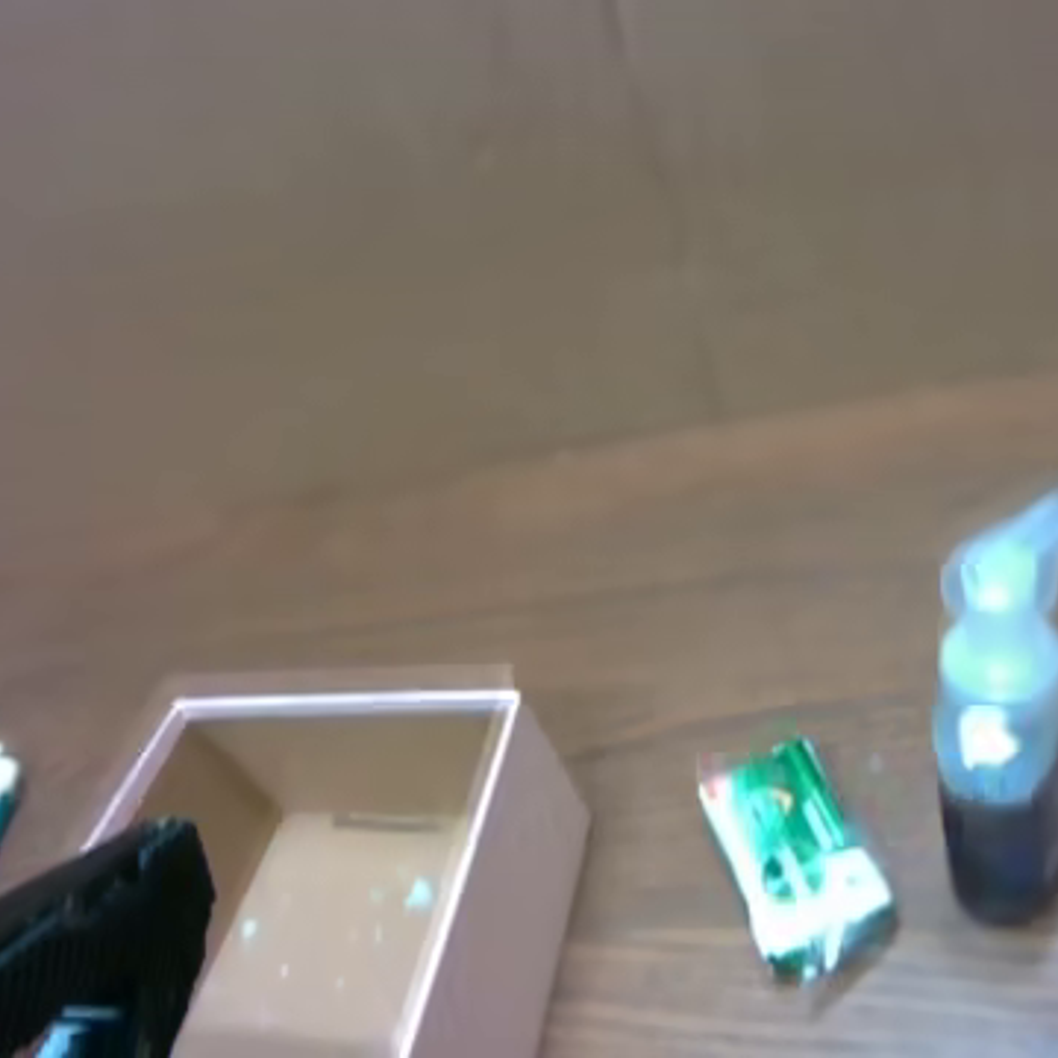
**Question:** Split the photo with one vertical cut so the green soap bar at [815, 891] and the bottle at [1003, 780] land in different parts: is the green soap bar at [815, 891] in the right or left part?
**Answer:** left

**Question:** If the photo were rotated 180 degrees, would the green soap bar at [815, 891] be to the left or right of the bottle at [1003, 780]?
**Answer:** right

